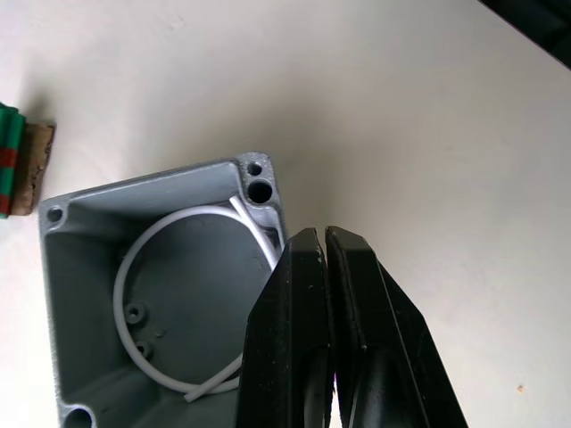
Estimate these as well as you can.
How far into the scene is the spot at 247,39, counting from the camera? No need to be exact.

Somewhere near 166 mm.

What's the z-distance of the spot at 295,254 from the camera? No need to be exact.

It's about 76 mm away.

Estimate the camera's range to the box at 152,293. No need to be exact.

Looks like 126 mm.

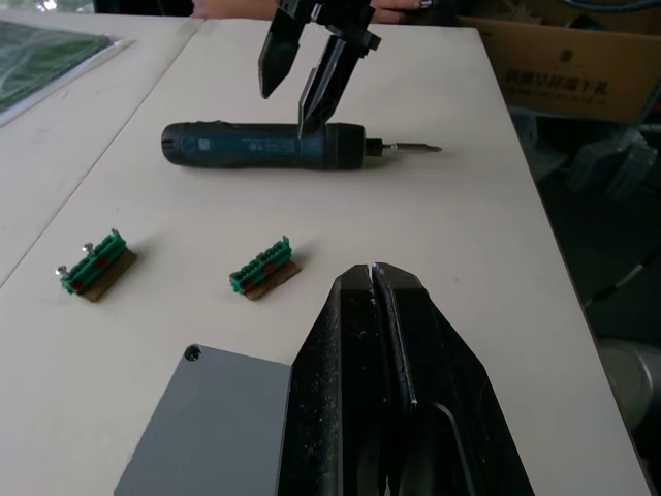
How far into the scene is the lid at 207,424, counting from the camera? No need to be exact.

Somewhere near 160 mm.

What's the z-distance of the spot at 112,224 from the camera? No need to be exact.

It's about 313 mm away.

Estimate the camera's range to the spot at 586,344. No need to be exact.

Looks like 246 mm.

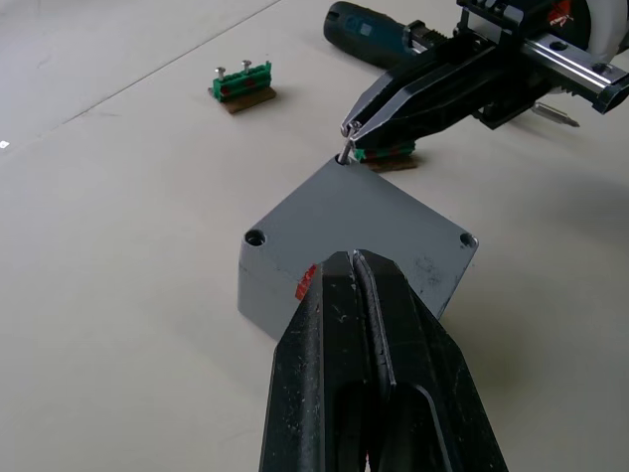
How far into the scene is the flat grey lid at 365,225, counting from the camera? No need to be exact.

Somewhere near 160 mm.

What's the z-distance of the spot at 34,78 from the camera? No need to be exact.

It's about 263 mm away.

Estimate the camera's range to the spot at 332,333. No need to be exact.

Looks like 64 mm.

